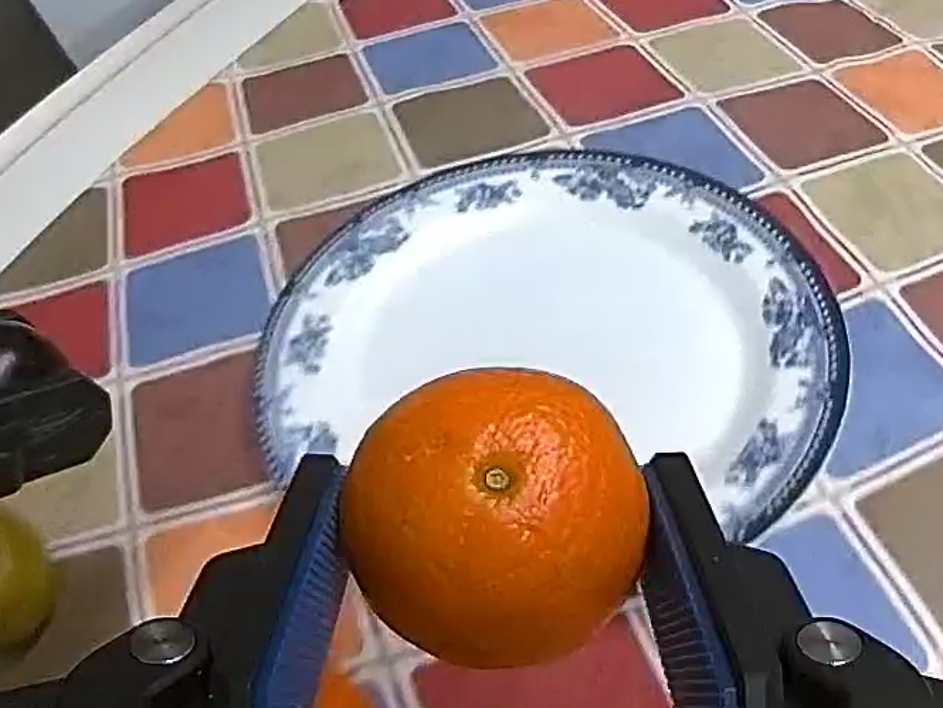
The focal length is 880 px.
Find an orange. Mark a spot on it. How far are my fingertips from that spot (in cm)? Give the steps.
Where the fingertips would meet: at (500, 483), depth ≈ 12.9 cm
Orange: at (495, 518), depth ≈ 9.4 cm
Ahead = object depth - fingertip depth = 9.4 - 12.9 = -3.5 cm
Right of the fingertips ≈ -0.1 cm
Down from the fingertips ≈ -0.6 cm
Distance = sqrt(ahead^2 + right^2 + down^2) = sqrt((-3.5)^2 + (-0.1)^2 + (-0.6)^2) = 3.6 cm
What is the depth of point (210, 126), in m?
0.472
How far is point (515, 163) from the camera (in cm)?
39.3
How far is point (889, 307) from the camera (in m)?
0.323
